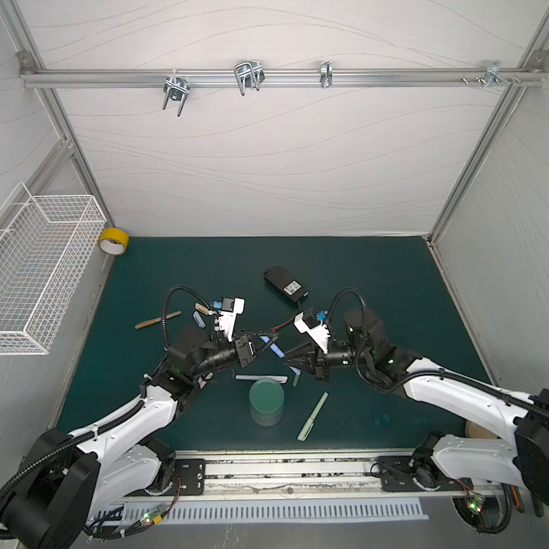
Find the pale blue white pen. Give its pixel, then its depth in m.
(282, 379), 0.891 m
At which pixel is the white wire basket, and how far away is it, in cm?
(10, 289), 69.6 cm
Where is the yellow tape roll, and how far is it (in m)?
(111, 242), 1.229 m
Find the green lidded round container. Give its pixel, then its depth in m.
(266, 396), 0.765 m
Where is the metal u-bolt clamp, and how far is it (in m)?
(180, 88), 0.814 m
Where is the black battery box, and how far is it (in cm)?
(277, 277), 110.4 cm
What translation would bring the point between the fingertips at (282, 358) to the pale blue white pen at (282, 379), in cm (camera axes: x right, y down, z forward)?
0.9, 9.2, 14.0
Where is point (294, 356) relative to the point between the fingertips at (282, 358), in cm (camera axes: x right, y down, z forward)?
2.6, -1.4, -3.0
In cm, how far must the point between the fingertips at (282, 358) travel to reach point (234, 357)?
12.3
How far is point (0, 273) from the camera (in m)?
0.679
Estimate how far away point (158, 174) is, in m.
1.057
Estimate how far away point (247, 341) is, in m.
0.692
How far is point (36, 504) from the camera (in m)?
0.414
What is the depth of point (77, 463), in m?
0.418
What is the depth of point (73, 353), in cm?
99.0
